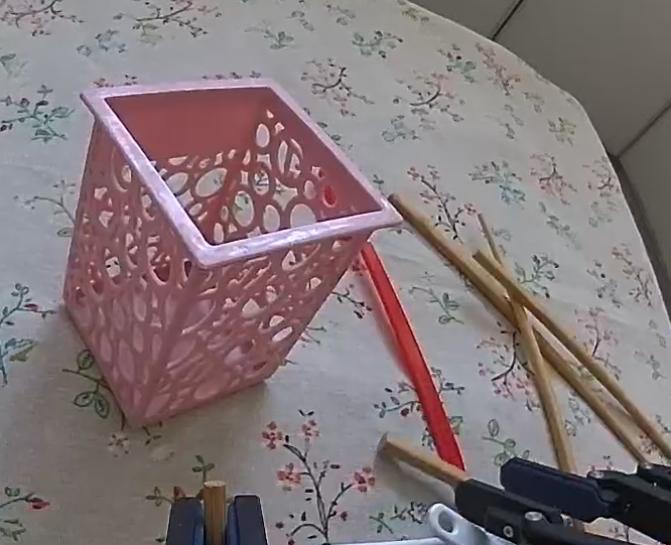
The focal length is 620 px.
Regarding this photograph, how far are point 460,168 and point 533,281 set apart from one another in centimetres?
9.4

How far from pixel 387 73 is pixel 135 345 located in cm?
33.8

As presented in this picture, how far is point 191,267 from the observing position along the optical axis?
15.9cm

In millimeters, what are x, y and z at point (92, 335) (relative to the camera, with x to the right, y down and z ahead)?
(-92, 23, 223)

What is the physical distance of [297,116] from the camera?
21.7 centimetres

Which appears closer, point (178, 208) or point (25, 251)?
point (178, 208)

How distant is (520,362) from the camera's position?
1.155 feet

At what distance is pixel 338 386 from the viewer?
278mm

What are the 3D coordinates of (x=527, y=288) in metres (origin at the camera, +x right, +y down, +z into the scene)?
(0.127, 0.008, 0.397)

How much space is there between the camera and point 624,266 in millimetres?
479

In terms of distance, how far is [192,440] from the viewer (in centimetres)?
23.1

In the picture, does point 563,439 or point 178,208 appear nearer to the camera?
point 178,208

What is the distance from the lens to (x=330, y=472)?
0.829 feet

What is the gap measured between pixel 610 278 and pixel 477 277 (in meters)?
0.16

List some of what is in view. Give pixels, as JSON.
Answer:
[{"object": "pink perforated holder", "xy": [216, 243]}]

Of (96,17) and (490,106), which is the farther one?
(490,106)

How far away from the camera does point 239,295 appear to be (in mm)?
185

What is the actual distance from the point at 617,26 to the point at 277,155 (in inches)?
40.67
